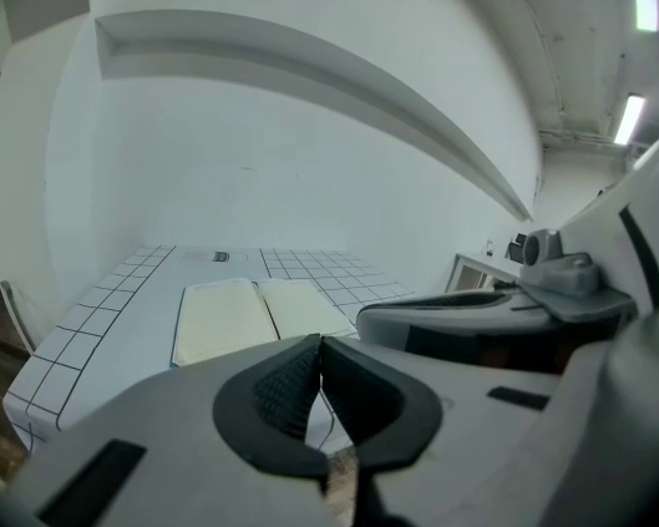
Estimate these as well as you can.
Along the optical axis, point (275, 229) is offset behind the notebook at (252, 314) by 35.3 centimeters.
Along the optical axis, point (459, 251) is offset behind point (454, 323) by 134.7 centimeters.
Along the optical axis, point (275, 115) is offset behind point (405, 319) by 41.9 centimeters.
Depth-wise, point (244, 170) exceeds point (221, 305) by 22.1 centimeters.
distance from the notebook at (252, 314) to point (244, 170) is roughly 48.4 centimeters
